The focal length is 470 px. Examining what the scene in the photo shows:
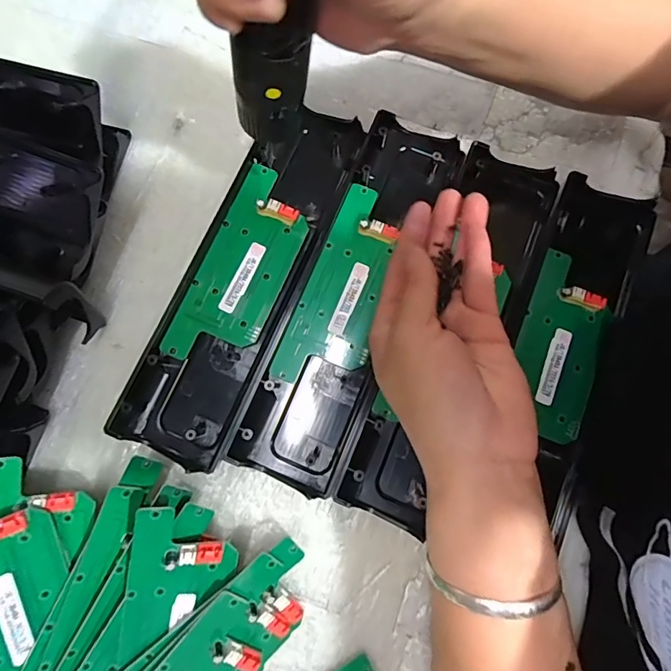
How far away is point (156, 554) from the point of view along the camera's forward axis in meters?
0.264

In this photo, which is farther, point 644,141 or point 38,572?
point 644,141

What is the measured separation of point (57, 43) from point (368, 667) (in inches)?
18.53

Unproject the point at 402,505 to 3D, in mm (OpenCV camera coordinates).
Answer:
(41, 102, 297)

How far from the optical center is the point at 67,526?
0.277 metres

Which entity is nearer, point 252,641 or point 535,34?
point 535,34

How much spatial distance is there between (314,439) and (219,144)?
0.214 m

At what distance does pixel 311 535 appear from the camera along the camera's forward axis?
299 mm

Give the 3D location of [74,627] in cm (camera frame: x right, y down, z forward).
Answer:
(-13.6, 15.1, 26.8)

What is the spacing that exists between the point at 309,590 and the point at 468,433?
0.164 metres

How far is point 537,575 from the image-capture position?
20.4cm

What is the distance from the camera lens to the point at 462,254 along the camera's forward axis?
250 mm

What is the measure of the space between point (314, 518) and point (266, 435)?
0.058m

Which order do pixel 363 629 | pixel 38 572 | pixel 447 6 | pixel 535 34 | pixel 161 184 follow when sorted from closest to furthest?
pixel 447 6, pixel 535 34, pixel 38 572, pixel 363 629, pixel 161 184

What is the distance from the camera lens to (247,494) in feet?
0.992

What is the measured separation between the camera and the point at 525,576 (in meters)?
0.202

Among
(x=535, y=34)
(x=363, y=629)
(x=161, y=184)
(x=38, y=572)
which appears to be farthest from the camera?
(x=161, y=184)

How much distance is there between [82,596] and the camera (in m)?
0.270

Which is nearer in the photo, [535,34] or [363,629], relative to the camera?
[535,34]

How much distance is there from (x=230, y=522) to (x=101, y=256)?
0.194m

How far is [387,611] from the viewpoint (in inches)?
11.60

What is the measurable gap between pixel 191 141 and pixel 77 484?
238 millimetres

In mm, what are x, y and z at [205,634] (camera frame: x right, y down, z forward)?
(-70, 160, 276)
